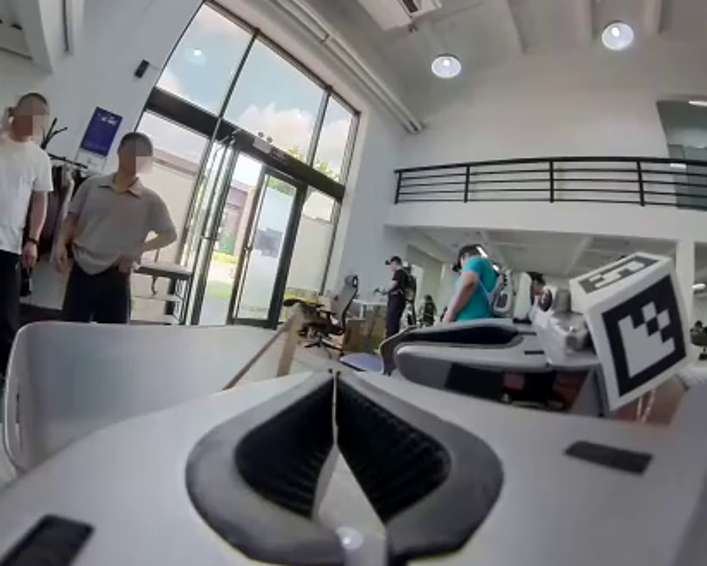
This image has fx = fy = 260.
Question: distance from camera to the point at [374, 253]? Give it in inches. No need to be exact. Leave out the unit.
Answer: 212

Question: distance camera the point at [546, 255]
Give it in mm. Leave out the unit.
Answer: 5470

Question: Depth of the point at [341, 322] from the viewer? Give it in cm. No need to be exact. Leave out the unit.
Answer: 349

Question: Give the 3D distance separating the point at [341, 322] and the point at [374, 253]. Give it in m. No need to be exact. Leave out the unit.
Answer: 2.28

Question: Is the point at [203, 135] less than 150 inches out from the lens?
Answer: Yes

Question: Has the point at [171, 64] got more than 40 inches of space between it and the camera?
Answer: Yes

